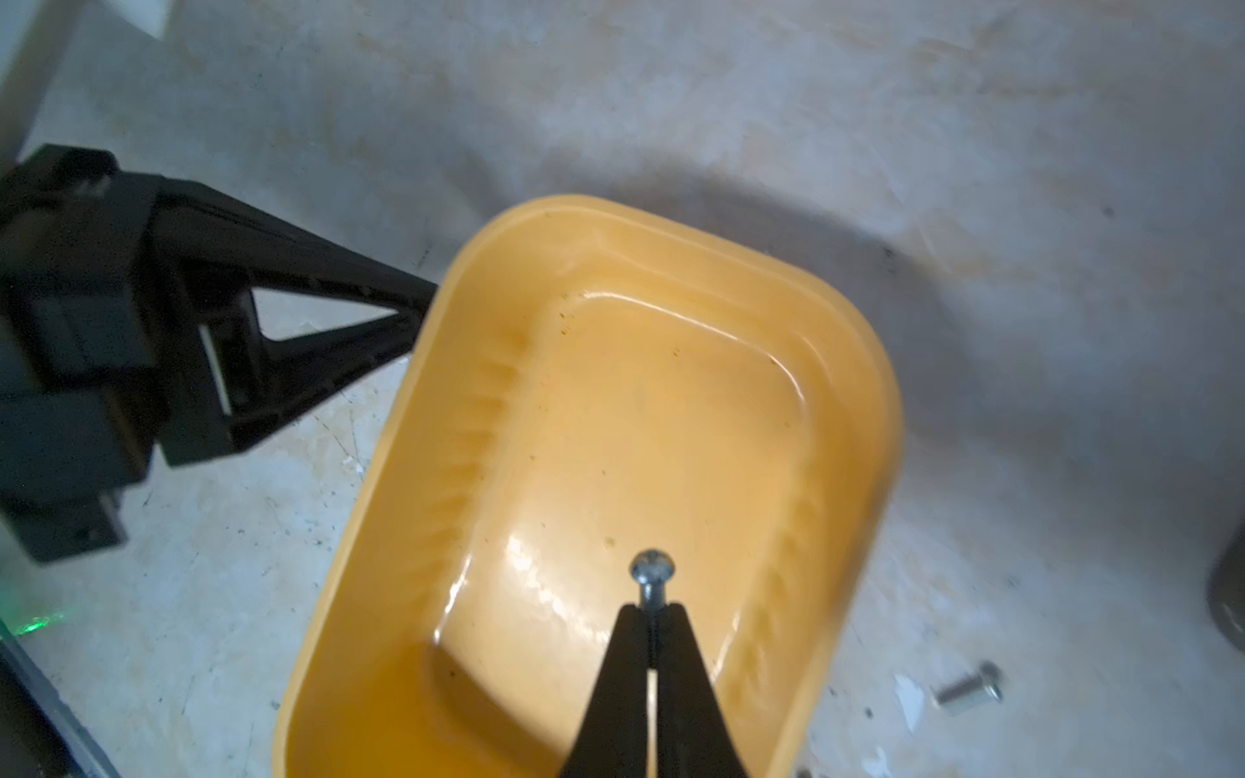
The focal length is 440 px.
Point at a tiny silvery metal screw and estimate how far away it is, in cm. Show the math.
Pixel: (974, 690)
Edge pixels: (935, 698), (1000, 680)
Span in the image = √((1000 − 935)² + (698 − 680)²) = 67 px
Actual span ≈ 2.7 cm
Depth = focal length × actual span / span in the image = 440 × 2.7 / 67 = 17.7 cm
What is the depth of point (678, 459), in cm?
20.2
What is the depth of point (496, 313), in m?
0.181
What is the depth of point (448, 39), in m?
0.240
